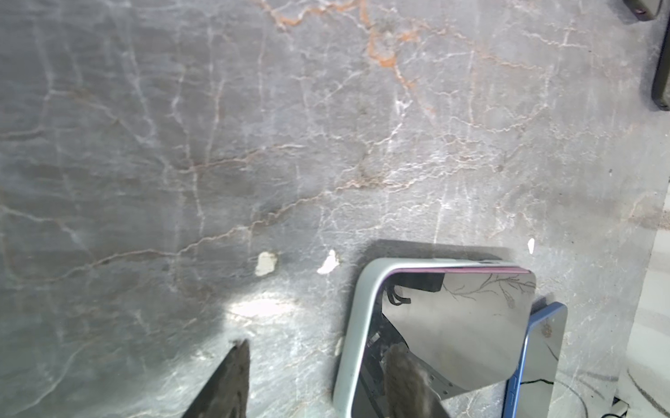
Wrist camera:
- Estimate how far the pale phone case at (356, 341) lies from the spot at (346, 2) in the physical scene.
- Roughly 13.3 cm in a straight line.
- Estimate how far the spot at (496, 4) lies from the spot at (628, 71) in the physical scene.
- Roughly 24.2 cm in a straight line.
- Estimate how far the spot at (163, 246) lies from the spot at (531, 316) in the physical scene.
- Roughly 27.6 cm in a straight line.
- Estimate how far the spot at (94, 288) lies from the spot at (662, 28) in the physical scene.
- Roughly 54.0 cm in a straight line.
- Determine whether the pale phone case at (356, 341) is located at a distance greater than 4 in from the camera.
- Yes
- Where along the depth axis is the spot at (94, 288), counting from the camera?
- That's 8.2 cm.
